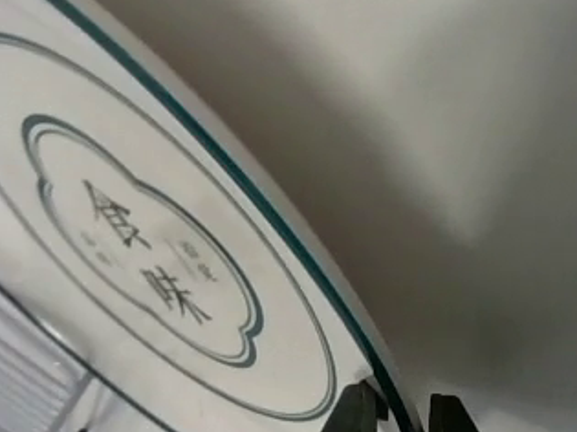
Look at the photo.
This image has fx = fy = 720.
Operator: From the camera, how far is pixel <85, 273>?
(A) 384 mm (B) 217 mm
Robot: B
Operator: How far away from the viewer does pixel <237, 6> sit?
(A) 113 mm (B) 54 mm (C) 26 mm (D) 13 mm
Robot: A
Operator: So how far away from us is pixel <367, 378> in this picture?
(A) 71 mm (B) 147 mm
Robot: B
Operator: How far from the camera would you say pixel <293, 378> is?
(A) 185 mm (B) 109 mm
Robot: A
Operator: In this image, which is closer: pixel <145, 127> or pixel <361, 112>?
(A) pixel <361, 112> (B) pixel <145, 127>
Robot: A
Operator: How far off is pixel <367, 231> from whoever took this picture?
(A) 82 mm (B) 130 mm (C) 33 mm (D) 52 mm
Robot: B
